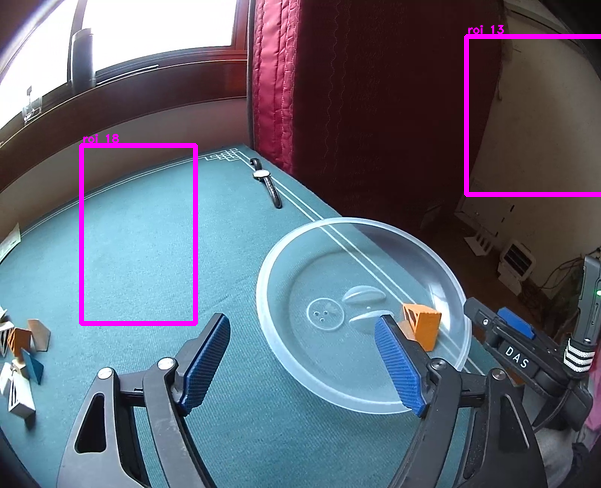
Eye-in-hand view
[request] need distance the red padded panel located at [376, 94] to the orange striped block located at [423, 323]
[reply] 466 millimetres
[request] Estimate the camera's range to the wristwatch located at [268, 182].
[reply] 367 millimetres
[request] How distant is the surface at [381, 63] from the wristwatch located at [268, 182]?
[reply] 370 millimetres
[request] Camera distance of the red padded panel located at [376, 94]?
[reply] 398 millimetres
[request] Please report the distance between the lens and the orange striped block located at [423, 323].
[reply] 200 millimetres
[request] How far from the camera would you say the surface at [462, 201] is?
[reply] 1603 millimetres
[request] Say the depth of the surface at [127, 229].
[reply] 278 millimetres
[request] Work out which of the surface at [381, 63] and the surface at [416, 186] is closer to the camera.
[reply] the surface at [381, 63]
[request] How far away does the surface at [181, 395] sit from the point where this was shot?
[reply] 59 millimetres
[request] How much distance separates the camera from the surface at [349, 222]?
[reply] 291 millimetres
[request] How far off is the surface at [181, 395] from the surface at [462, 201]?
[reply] 2169 millimetres
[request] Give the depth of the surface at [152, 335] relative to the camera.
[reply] 181 millimetres
